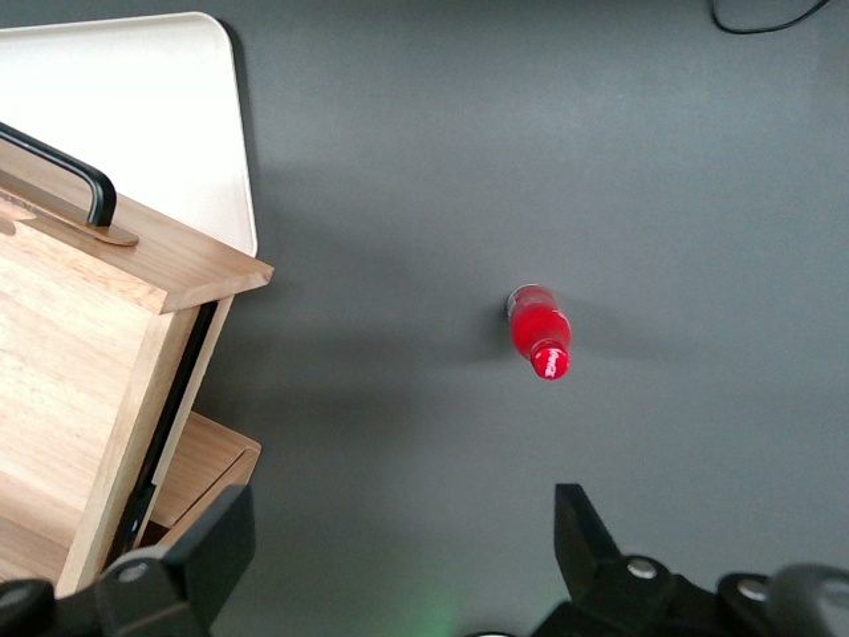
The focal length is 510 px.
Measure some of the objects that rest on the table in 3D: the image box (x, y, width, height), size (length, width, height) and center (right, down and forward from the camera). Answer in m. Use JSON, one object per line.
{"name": "red bottle", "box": [507, 284, 65, 97], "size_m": [0.043, 0.042, 0.191], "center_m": [0.102, -0.001, 0.474]}

